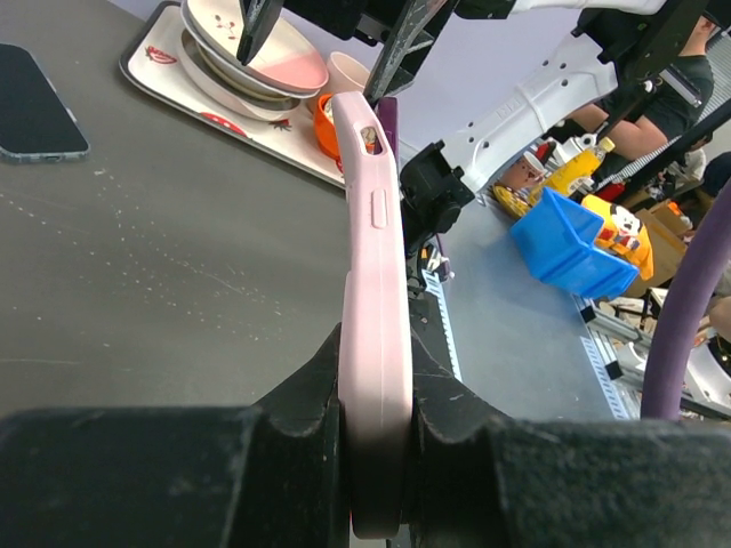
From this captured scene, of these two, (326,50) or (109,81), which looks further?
(326,50)

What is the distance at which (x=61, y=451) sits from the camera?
0.033 metres

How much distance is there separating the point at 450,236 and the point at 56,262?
1.848 feet

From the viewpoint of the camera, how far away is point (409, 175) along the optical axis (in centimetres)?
55.5

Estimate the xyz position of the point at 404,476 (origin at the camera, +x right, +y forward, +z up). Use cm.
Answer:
(0.6, 8.4, -3.8)

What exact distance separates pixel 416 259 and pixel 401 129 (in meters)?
0.362

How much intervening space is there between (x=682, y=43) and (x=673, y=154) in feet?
13.454

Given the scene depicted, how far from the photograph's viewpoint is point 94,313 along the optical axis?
34.4 cm

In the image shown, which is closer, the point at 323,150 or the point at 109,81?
the point at 109,81

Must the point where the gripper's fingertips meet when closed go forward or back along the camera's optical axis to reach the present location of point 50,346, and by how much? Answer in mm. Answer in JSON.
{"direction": "forward", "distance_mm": 164}

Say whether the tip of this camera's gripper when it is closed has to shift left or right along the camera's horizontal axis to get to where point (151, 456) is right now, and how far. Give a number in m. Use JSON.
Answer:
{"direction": "left", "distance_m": 0.017}

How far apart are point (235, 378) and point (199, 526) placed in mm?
374

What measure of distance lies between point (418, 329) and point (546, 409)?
22.8 centimetres

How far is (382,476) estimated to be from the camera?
80 millimetres

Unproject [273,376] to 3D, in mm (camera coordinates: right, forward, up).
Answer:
(-89, 405, -92)

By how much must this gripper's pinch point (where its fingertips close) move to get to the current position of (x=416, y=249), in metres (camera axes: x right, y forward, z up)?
(0.060, 0.463, 0.054)

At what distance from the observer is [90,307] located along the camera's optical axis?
1.134 ft

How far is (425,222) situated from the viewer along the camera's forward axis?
55.9 centimetres

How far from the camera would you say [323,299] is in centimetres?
50.0

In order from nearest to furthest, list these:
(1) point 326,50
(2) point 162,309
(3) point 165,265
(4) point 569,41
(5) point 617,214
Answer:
(2) point 162,309 → (3) point 165,265 → (4) point 569,41 → (1) point 326,50 → (5) point 617,214

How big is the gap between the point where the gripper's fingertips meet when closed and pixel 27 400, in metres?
0.271

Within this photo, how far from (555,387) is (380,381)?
0.667 m

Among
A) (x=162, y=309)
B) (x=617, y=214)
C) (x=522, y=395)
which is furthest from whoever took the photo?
(x=617, y=214)

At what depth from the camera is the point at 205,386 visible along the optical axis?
0.362m

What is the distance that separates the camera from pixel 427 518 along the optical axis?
68 millimetres

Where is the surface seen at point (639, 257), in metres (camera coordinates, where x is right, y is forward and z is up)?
(1.882, 3.112, 0.122)

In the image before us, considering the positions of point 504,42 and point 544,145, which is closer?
point 504,42
